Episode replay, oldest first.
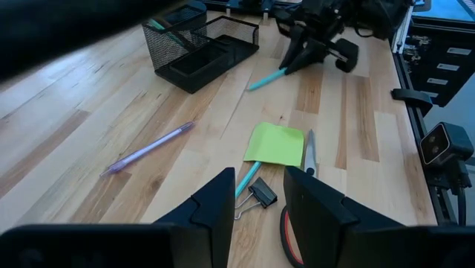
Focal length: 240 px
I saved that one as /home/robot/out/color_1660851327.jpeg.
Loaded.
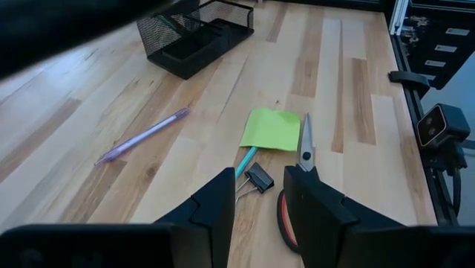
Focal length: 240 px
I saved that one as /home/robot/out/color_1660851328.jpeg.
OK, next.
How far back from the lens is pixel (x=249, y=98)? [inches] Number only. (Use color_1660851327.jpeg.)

16.6

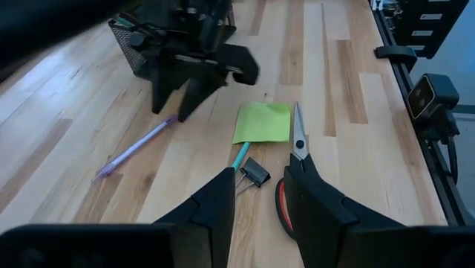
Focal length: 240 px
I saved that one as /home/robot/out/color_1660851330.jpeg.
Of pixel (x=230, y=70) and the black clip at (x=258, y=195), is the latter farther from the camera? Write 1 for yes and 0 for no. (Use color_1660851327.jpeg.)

0

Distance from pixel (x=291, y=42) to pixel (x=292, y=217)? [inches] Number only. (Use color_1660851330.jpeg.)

17.3

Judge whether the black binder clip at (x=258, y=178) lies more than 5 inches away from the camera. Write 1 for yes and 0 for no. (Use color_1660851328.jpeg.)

1

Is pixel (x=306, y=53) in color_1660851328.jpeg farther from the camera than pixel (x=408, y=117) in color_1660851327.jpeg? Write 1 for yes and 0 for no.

1

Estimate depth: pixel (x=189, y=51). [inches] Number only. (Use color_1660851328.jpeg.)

17.5

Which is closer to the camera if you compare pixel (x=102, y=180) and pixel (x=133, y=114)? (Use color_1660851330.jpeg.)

pixel (x=102, y=180)

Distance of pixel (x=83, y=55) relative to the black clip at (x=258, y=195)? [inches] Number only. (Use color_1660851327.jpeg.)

19.6

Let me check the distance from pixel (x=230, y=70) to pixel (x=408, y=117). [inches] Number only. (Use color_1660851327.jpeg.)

12.8

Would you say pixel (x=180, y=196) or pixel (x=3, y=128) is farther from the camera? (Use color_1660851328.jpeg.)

pixel (x=3, y=128)

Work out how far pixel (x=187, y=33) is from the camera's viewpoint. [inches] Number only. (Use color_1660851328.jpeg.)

18.7

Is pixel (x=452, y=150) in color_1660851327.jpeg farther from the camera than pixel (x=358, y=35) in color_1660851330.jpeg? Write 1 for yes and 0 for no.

0

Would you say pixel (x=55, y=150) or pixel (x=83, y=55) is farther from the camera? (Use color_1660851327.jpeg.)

pixel (x=83, y=55)

